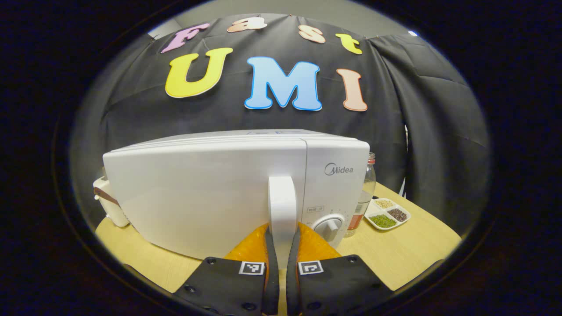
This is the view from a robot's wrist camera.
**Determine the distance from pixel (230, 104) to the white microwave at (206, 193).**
The distance is about 52.5 centimetres.

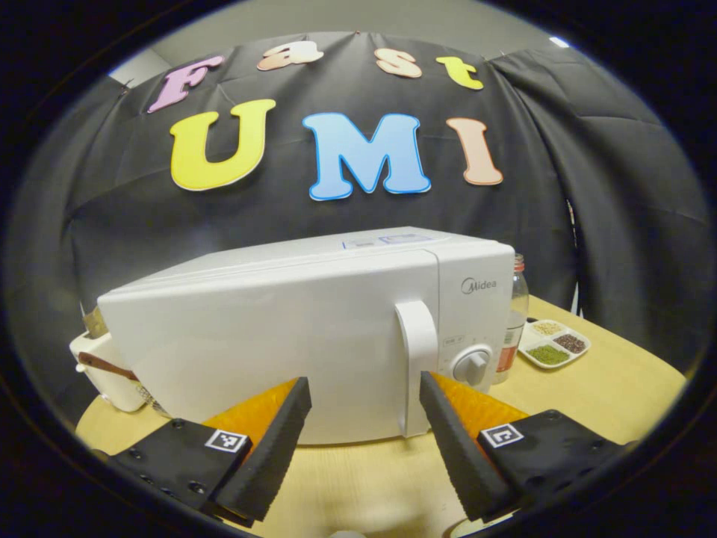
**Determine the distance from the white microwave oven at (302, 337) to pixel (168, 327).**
The distance is about 12.3 centimetres.

